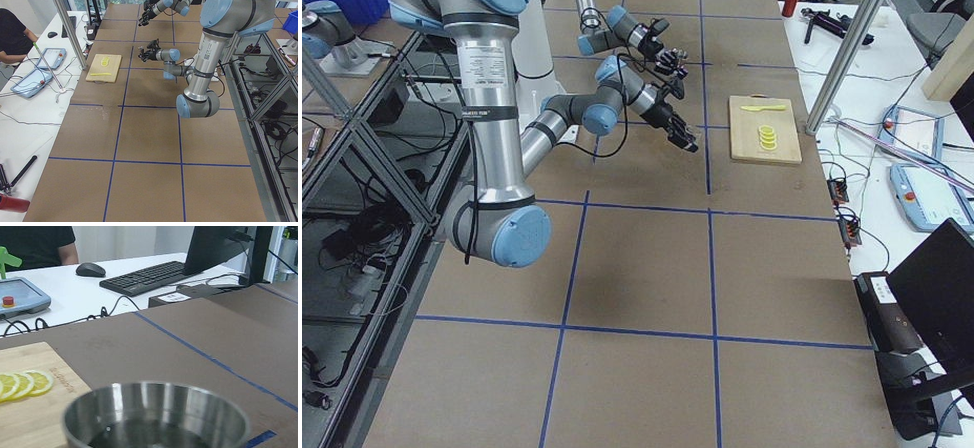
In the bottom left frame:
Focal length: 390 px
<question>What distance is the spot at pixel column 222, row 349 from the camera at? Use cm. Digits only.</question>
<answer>70.2</answer>
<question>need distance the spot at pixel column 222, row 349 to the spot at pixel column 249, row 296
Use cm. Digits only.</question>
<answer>32.8</answer>
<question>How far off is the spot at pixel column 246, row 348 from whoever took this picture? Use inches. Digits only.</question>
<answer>28.0</answer>
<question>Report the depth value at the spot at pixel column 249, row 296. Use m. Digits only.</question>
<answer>0.982</answer>
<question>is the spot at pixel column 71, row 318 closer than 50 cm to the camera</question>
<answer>Nope</answer>
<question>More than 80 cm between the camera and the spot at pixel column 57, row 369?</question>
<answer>Nope</answer>
